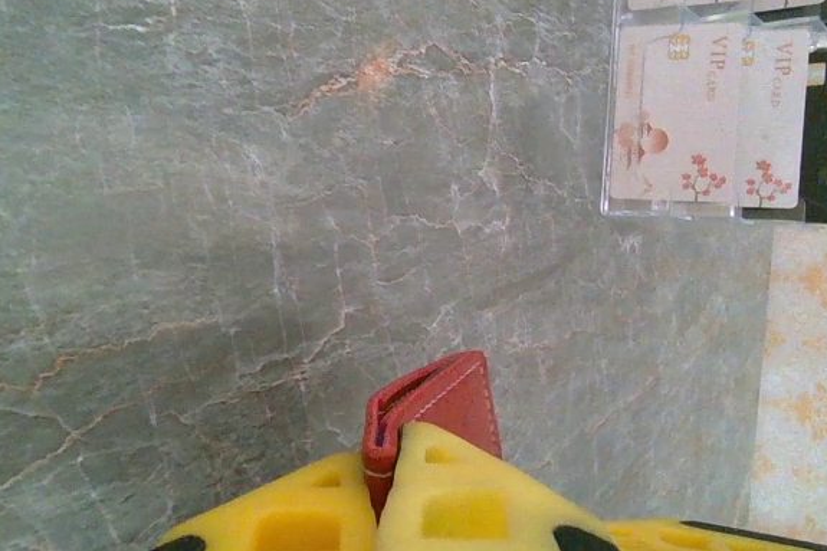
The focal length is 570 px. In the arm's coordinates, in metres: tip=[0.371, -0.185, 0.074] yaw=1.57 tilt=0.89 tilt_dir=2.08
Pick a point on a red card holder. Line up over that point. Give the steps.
Red card holder: pixel (445, 404)
Spot straight below the gripper: (197, 390)
Gap right in the image ≈ 0.025 m
Gap up in the image ≈ 0.003 m
Image right, in the arm's axes = (cos(yaw), sin(yaw)) = (cos(1.57), sin(1.57)) = (0.001, 1.000)
Image up, in the arm's axes = (-sin(yaw), cos(yaw)) = (-1.000, 0.001)
Move = gap right × image right + gap up × image up = 0.025 × (0.001, 1.000) + 0.003 × (-1.000, 0.001) = (-0.003, 0.025) m
Goal = tip + move = (0.371, -0.185) + (-0.003, 0.025) = (0.368, -0.160) m
Length of the move = √((-0.003)² + 0.025²) = 0.025 m
Already lined up (within 0.02 m)? 0.025 ≥ 0.02, so no
